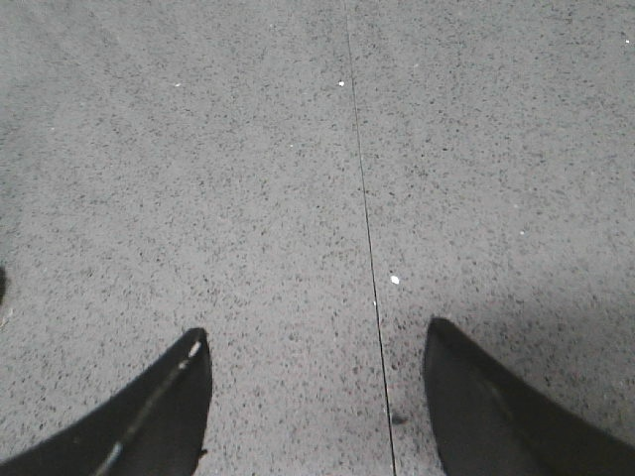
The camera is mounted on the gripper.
The camera's distance to the spot at column 232, row 161 comes out to 388 mm.
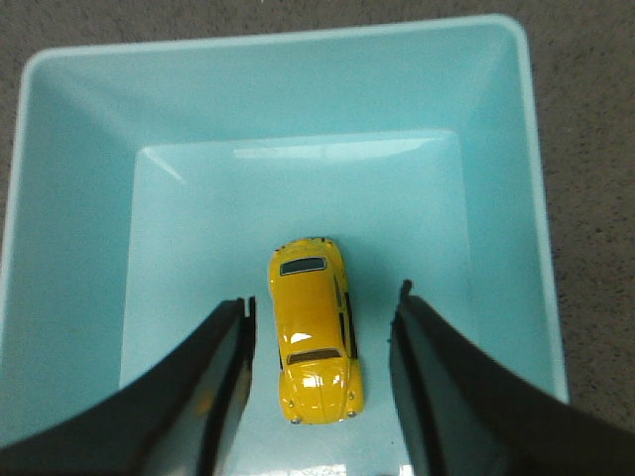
The camera's distance to the spot at column 102, row 353 comes out to 281 mm.
